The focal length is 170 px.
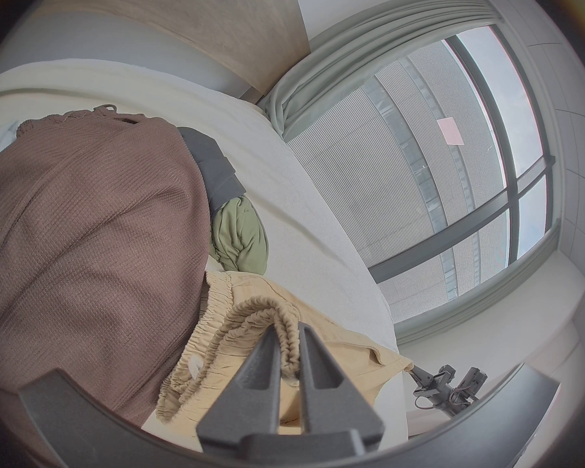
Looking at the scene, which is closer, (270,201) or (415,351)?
(270,201)

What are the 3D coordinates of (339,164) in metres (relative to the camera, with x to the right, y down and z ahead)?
(0.330, -0.484, 1.115)

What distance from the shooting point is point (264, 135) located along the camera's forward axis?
0.66 meters

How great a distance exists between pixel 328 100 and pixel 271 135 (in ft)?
1.37

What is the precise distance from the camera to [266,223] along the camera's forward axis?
0.35 metres

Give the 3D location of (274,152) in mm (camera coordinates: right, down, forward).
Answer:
(-73, -334, 652)

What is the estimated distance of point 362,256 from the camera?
142.7 centimetres

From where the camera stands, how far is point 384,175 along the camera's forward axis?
1093 millimetres

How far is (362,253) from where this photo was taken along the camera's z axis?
141.3cm

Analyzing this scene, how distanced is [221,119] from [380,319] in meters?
1.17

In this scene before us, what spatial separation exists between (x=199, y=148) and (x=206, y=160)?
0.02 m

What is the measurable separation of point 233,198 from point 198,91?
43.7cm

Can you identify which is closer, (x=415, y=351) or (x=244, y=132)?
(x=244, y=132)

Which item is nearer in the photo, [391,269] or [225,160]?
[225,160]

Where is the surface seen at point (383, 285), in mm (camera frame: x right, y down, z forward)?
(824, 462, 1386)

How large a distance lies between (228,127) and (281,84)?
23.97 inches

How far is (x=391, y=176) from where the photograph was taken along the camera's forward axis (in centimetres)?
108.8

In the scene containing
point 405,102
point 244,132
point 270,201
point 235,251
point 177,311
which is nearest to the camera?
point 177,311

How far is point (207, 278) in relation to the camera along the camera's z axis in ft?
0.48

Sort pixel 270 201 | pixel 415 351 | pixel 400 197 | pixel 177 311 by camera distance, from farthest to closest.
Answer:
pixel 415 351 > pixel 400 197 > pixel 270 201 > pixel 177 311

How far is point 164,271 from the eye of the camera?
11.6 centimetres

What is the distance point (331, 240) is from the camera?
26.94 inches

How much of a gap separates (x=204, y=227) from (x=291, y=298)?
166 millimetres
